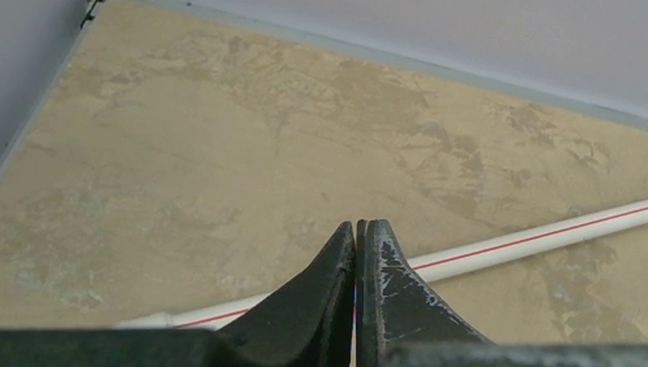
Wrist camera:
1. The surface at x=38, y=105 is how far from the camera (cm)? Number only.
56.7
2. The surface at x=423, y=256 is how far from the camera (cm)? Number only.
54.2
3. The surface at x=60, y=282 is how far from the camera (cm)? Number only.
49.2
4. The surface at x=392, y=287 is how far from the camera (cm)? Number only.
9.6
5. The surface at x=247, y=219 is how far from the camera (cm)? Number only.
53.6
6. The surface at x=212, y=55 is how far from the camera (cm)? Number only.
62.1
